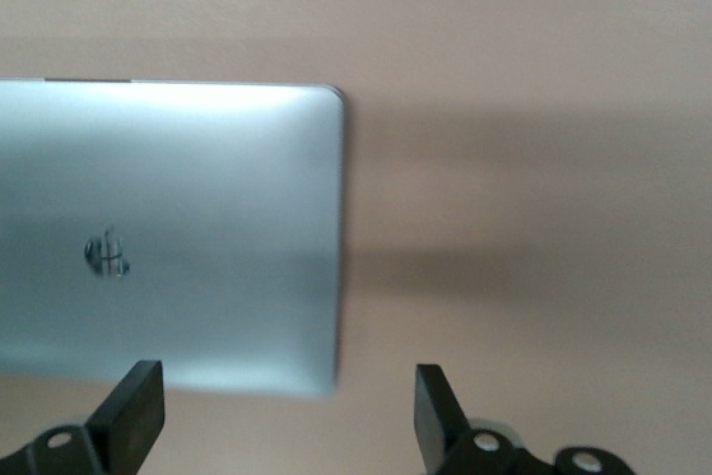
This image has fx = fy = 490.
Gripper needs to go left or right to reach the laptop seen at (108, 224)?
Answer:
Left.
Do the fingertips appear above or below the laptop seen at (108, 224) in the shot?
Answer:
Below.
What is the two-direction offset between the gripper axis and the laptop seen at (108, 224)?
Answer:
Left by 0.128 metres / up by 0.026 metres.
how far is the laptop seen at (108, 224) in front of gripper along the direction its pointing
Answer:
0.160 metres.
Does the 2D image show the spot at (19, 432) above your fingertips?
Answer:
No.
